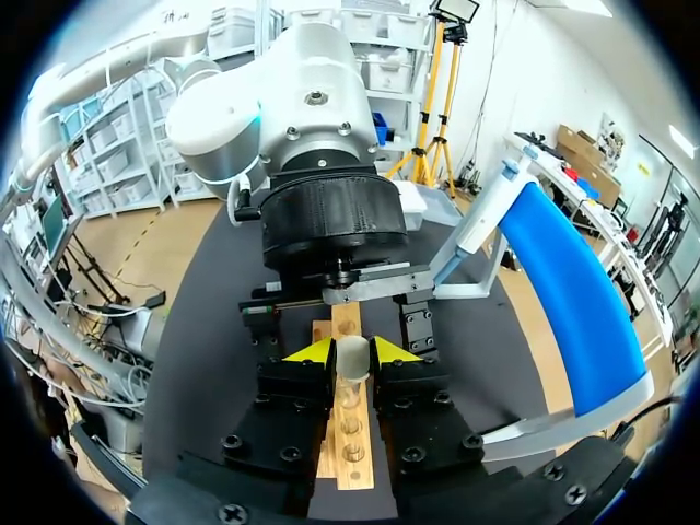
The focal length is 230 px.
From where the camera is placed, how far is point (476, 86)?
1594 mm

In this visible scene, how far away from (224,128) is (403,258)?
1.303 ft

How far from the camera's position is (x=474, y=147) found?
6.847 ft

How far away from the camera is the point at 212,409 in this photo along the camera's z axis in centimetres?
23.7

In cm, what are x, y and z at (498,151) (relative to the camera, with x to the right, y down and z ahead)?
(166.9, -120.3, 210.9)

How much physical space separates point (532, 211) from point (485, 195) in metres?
0.06

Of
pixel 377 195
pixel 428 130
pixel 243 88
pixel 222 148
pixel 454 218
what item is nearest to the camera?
pixel 377 195

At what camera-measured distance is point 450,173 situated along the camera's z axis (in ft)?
6.40

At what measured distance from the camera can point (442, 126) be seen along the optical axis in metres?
1.57

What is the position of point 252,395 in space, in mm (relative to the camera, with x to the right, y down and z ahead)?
(-149, 204, 266)

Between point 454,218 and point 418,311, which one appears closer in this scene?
point 418,311

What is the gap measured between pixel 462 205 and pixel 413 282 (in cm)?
231.1

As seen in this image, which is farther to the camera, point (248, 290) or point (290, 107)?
point (248, 290)

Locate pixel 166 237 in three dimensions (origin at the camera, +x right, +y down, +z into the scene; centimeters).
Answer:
(-169.1, -15.4, 156.7)

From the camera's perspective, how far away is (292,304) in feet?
0.49

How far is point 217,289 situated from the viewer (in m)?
0.39

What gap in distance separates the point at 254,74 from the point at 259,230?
1.324 ft

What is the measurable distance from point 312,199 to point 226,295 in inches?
15.33

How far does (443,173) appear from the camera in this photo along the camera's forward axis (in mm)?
2295

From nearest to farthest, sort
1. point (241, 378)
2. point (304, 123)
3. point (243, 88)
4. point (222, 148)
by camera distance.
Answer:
point (304, 123), point (243, 88), point (222, 148), point (241, 378)

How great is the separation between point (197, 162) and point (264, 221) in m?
0.17

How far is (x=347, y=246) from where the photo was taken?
84mm

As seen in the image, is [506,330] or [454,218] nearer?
[506,330]
